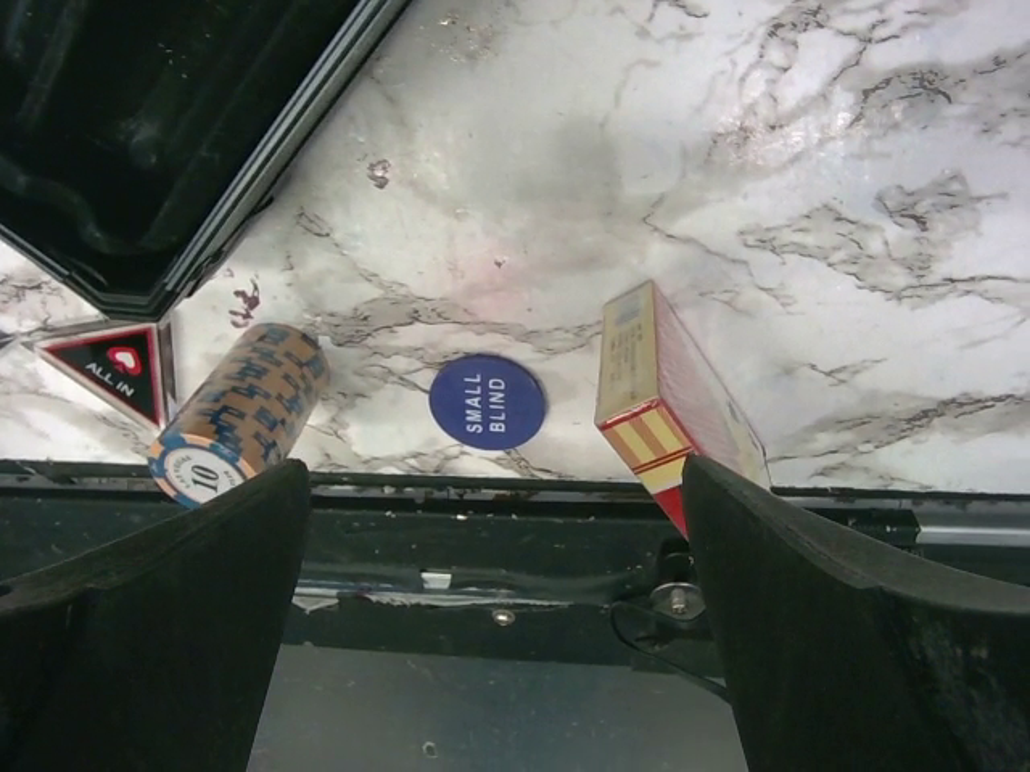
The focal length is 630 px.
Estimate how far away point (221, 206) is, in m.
0.17
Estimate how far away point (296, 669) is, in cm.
41.8
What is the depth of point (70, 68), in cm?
17.5
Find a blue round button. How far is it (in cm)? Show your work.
Location: (488, 402)
Edges: (430, 402), (544, 402)
Span in pixels = 544 − 430 = 114 px
Physical span ≈ 4.8 cm
Depth = focal length × physical span / span in pixels = 630 × 4.8 / 114 = 26.5 cm
